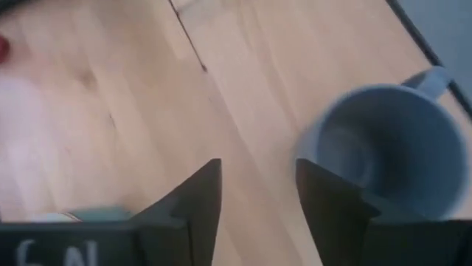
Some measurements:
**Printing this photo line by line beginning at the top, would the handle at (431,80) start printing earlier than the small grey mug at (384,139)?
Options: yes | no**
yes

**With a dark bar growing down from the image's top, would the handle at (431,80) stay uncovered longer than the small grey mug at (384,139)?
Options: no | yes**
no

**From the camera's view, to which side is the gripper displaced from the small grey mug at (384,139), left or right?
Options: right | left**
left

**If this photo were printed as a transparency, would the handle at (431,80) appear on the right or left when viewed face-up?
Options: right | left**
right

